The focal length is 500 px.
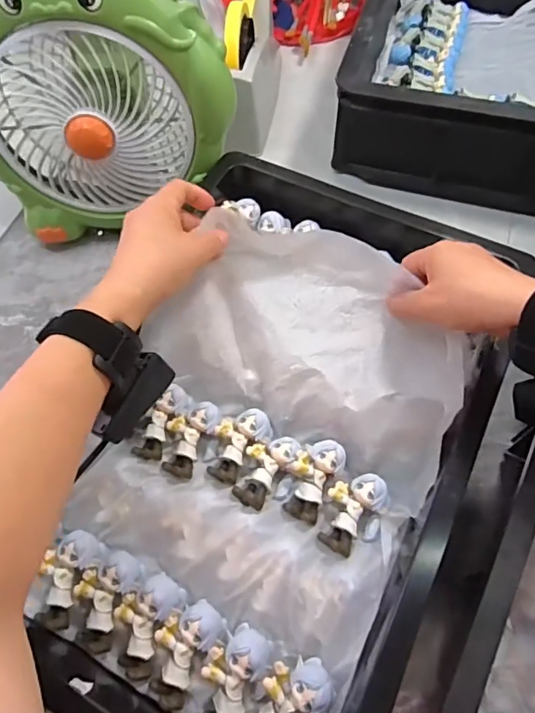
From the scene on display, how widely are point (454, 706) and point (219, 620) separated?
0.499 ft

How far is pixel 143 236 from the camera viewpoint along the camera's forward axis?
347 millimetres

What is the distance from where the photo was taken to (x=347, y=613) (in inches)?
13.30

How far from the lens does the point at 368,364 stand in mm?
404

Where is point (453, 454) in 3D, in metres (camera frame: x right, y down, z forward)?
(0.129, 0.067, 0.350)

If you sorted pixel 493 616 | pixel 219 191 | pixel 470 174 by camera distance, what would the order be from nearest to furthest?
pixel 493 616
pixel 219 191
pixel 470 174

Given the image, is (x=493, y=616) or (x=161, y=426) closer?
(x=493, y=616)

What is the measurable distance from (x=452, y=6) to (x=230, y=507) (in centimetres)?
73.2

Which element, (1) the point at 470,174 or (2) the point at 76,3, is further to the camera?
(1) the point at 470,174

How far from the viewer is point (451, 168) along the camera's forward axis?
55.5 centimetres

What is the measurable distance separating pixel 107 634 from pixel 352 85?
531 mm

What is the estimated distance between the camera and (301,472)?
1.240ft

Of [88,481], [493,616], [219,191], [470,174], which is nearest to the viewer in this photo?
[493,616]

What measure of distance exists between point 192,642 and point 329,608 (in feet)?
0.31

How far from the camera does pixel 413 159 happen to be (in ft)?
1.84

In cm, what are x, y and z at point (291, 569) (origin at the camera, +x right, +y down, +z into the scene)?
(1.6, 14.7, 35.2)

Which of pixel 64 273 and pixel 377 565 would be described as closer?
pixel 377 565

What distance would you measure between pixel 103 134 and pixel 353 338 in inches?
11.15

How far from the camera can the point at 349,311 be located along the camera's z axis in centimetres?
42.4

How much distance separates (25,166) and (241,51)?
0.27 m

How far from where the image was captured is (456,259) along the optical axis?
34.5cm

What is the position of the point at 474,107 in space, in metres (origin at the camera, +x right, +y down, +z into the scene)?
(0.204, -0.247, 0.488)

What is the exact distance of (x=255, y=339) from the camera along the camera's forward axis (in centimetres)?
42.1
